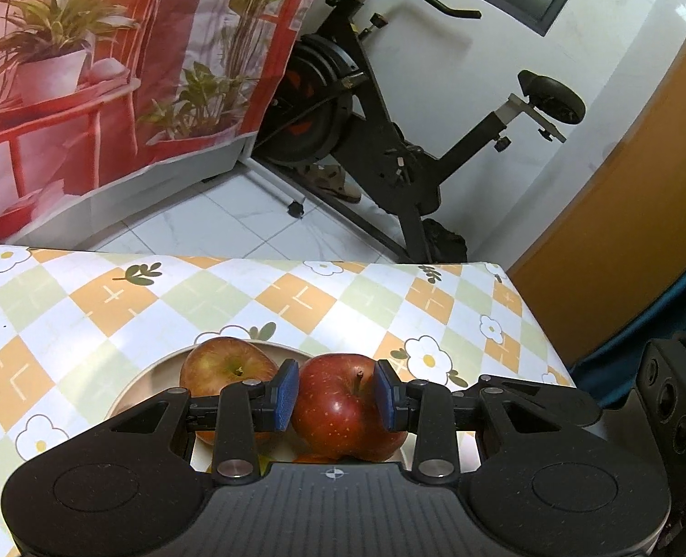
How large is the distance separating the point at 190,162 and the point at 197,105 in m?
0.20

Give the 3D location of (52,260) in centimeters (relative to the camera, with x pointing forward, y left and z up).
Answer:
(21.6, 25.1, 1.8)

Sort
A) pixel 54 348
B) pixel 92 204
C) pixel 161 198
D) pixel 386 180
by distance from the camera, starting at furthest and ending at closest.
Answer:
pixel 386 180
pixel 161 198
pixel 92 204
pixel 54 348

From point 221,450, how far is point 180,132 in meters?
0.90

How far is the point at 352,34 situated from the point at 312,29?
0.540 feet

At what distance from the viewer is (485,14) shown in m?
0.84

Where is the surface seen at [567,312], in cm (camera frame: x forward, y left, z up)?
(68.9, -53.8, -7.7)

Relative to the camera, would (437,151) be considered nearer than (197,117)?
No

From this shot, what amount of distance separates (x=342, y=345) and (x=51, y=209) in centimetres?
68.8

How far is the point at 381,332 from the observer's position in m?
0.31

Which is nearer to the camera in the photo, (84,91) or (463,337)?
(463,337)

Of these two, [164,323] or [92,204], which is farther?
[92,204]

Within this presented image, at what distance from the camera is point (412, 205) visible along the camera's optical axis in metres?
1.07

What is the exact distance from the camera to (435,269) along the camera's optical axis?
0.43 metres

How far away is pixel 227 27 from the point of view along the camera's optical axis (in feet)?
2.03

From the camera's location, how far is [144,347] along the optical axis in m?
0.21

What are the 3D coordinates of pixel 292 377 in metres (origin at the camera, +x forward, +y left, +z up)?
(0.128, 0.020, -0.038)

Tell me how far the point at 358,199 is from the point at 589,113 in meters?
0.98

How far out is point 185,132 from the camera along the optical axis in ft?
2.53

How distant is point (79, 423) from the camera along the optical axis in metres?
0.15

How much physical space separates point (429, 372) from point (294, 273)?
6.21 inches

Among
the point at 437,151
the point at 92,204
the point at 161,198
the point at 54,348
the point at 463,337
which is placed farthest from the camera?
the point at 437,151

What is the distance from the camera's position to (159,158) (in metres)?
0.75
